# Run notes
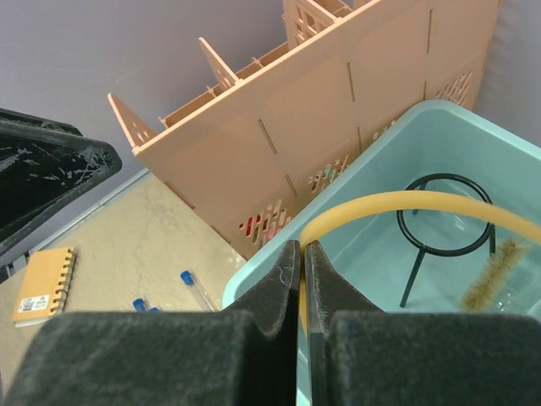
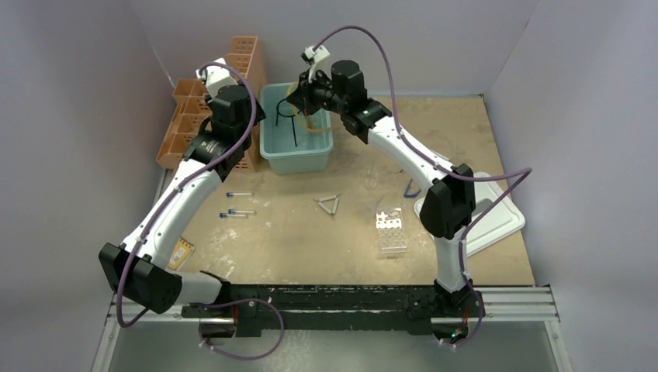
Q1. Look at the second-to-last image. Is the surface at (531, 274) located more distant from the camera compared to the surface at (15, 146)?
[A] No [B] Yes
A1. B

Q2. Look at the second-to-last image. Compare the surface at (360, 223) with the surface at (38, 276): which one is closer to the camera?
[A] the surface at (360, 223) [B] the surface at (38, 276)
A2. A

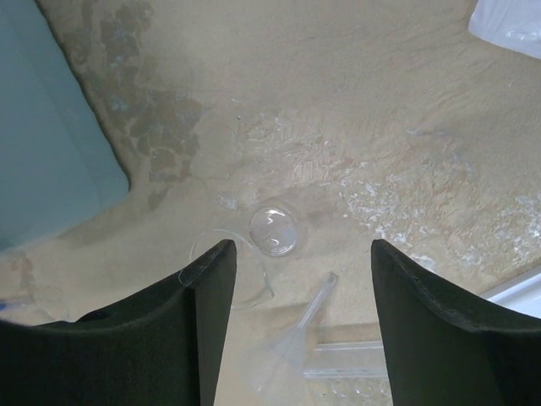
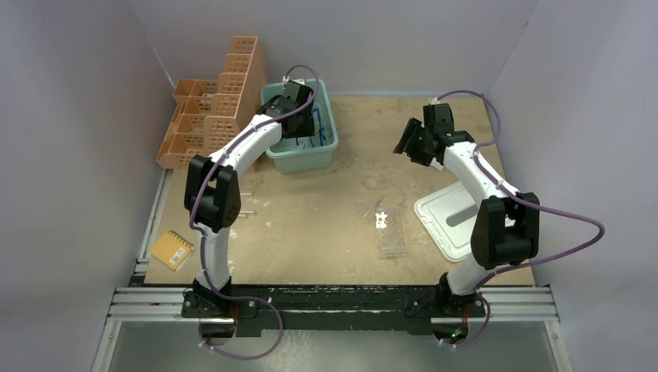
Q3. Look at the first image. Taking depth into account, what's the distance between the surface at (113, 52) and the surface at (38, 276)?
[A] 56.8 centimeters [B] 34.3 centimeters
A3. B

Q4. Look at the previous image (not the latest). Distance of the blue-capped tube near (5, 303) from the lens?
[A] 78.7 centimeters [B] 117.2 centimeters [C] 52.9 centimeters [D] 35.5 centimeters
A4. C

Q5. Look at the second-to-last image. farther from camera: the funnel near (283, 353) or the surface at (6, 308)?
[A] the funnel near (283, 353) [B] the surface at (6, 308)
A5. B

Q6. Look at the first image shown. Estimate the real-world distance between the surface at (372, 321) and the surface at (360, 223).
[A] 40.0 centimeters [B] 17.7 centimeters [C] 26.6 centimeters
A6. A

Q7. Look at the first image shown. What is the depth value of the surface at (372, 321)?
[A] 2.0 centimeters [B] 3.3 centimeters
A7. B

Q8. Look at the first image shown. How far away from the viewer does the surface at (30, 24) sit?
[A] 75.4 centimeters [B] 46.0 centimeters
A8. B

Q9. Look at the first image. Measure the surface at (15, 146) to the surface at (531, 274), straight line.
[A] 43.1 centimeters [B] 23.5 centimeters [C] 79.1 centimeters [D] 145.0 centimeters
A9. A

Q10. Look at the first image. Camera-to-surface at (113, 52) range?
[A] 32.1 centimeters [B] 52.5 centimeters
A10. B

